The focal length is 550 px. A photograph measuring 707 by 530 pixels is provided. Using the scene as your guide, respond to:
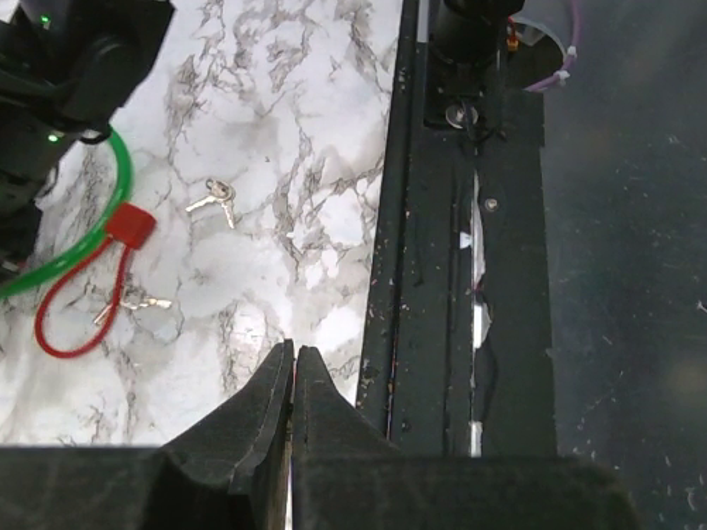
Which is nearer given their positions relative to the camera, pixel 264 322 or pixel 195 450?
pixel 195 450

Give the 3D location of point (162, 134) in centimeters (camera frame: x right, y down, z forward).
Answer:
(-18.2, -12.4, 52.1)

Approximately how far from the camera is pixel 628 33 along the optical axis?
0.603m

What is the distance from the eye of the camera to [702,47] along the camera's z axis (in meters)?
0.598

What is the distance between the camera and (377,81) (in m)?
0.562

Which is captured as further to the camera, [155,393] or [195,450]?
[155,393]

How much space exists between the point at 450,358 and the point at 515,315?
67 millimetres

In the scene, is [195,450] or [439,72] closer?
[195,450]

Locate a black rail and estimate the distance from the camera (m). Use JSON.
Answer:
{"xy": [457, 299], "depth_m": 0.462}

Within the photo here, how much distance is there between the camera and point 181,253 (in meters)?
0.467

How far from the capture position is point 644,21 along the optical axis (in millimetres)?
611

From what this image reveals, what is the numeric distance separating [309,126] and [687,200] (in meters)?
0.351

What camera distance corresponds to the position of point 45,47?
29.0 cm

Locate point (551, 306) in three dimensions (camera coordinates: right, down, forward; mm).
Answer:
(161, 34, 461)

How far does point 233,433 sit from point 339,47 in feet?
1.821

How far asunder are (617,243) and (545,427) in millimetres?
180

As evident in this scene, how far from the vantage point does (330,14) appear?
0.600 metres

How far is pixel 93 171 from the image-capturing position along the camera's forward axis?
49.9cm
